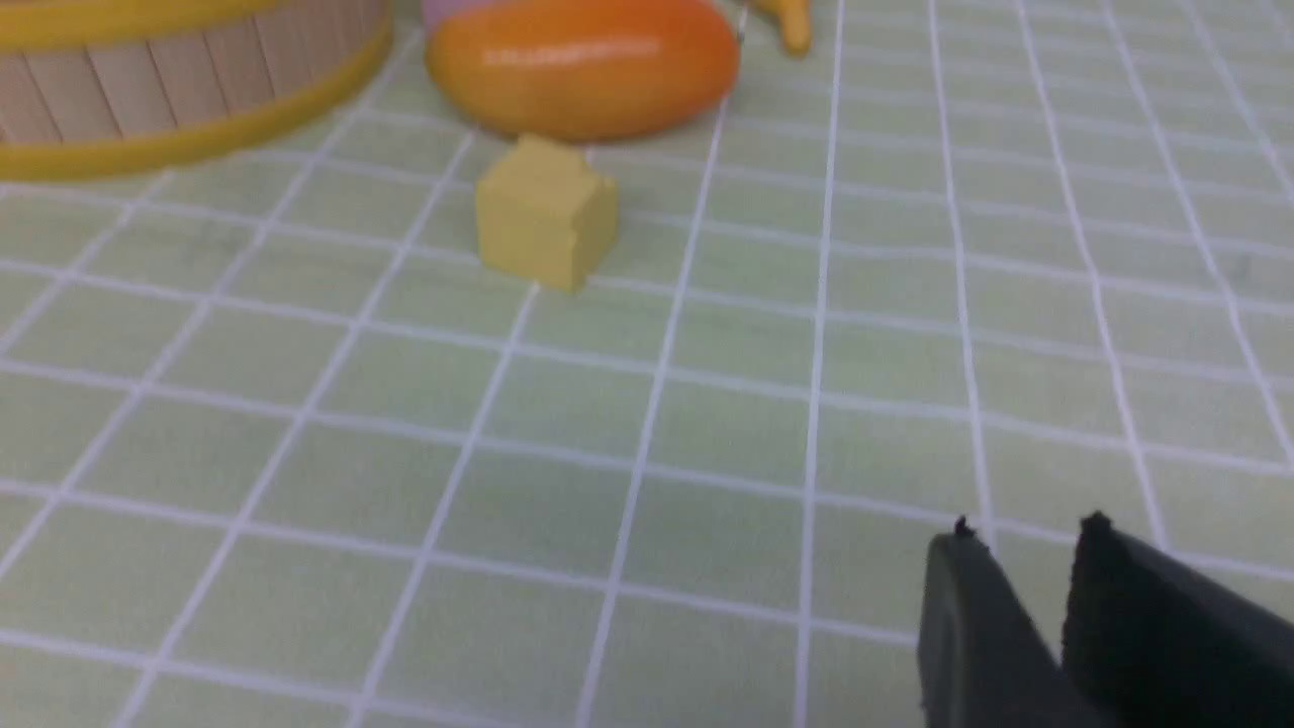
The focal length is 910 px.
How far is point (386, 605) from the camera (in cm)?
22.1
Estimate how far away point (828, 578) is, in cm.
23.4
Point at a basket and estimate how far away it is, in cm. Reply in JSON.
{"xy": [150, 84], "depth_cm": 31.7}
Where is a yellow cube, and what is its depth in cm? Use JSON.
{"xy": [546, 200], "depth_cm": 28.7}
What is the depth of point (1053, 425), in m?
0.278
